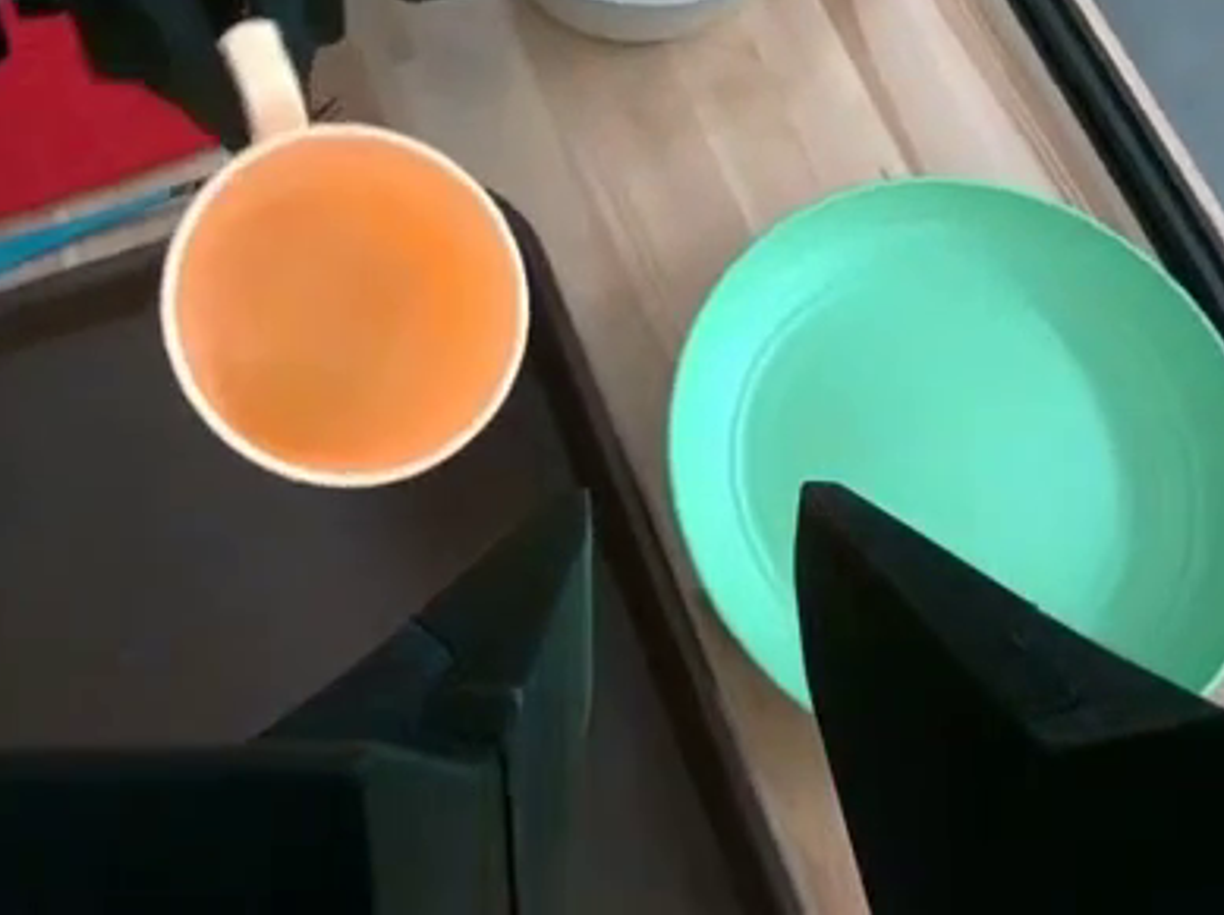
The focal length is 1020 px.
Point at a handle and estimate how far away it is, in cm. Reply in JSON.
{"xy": [253, 48], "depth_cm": 25.0}
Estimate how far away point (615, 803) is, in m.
0.400
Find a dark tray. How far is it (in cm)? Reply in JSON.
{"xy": [17, 558], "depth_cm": 42.6}
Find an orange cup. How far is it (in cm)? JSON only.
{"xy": [344, 297], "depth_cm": 25.5}
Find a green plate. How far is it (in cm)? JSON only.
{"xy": [954, 360], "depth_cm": 46.6}
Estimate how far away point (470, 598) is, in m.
0.077
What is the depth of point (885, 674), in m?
0.076
